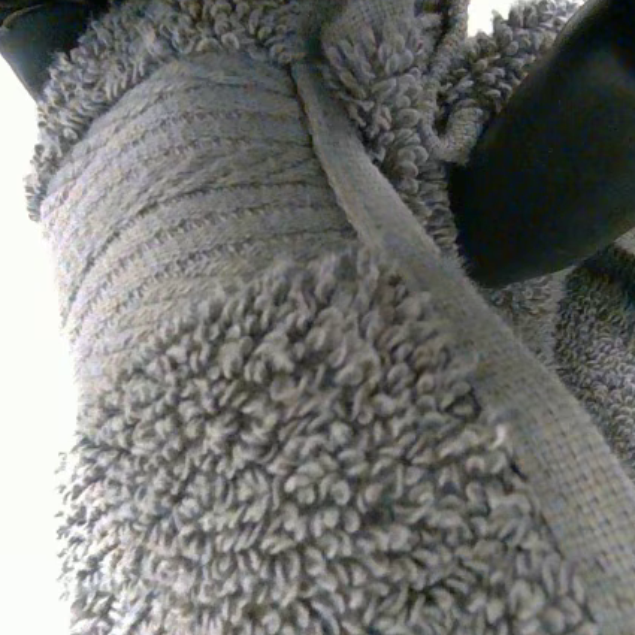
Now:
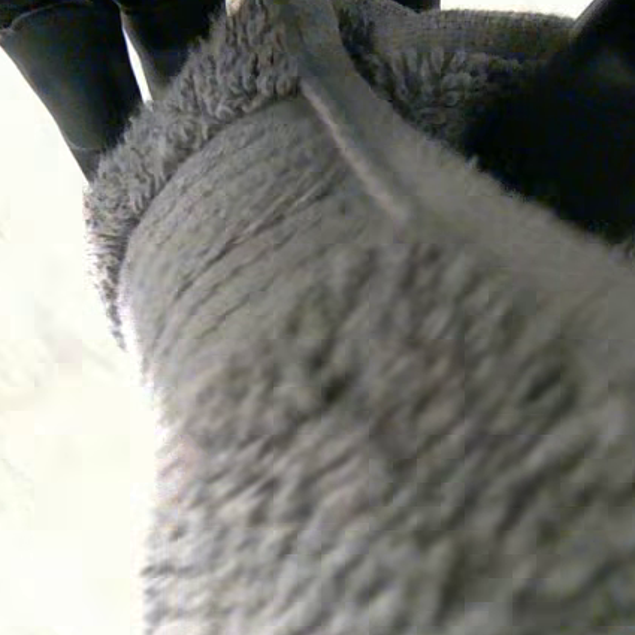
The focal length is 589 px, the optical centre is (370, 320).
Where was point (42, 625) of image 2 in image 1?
out of view
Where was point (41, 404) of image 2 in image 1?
[5, 250]
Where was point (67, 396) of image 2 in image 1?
[30, 249]
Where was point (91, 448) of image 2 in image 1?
[42, 298]
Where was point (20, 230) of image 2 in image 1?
[14, 96]
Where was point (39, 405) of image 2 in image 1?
[3, 251]
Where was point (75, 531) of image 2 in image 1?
[15, 363]
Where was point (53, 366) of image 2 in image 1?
[21, 220]
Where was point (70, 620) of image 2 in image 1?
out of view
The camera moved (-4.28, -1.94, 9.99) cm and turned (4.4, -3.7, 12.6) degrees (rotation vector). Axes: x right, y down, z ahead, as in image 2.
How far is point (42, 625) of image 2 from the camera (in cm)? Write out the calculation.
Match in image 1: out of view, so can't triangulate
Depth by eye ≈ 49.2 cm
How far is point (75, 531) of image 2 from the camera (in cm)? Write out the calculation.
Match in image 1: (15, 363)
Lens distortion: small
Without the rotation = (15, 363) rotated by (-4.4, 3.7, -12.6) degrees = (83, 477)
Shift in y = 477 − 531 = -54 px
Pixels from centre = 477 − 320 = 157 px
Depth = (focal length × move down − pixels from centre × move ahead) / shift = (589 × (-1.94) − 157 × 9.99) / (-54) = (-1142.66 − 1568.43) / (-54) = -2711.09 / (-54) = 50.2 cm
